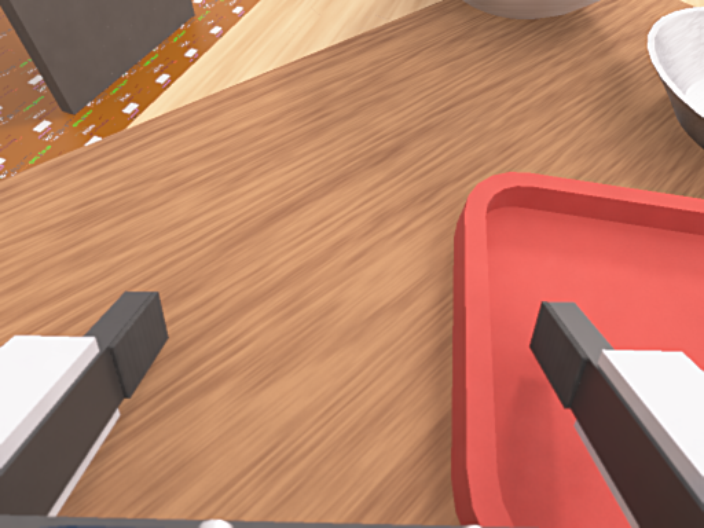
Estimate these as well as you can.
Prompt: How far away does point 91,22 sit from the point where this was shot?
Response: Maybe 152.0 centimetres.

Prompt: camera to the tray located at 564,259 distance pls
Response: About 15.0 centimetres from the camera.

Prompt: In this picture, how far from the camera is point 289,160?
Response: It's roughly 17.3 centimetres from the lens.

Prompt: Camera distance of point 267,242?
Response: Roughly 14.9 centimetres from the viewpoint.

Prompt: What depth does the camera see point 450,208 at?
Response: Estimated at 16.4 centimetres.

Prompt: What's the z-distance of point 6,50 from the camera?
Response: Approximately 177.8 centimetres.

Prompt: 10 centimetres: is point 311,234 farther than that from the camera?
Response: Yes

Prompt: Distance of point 164,147 from the lens?
Response: I'd say 17.2 centimetres.

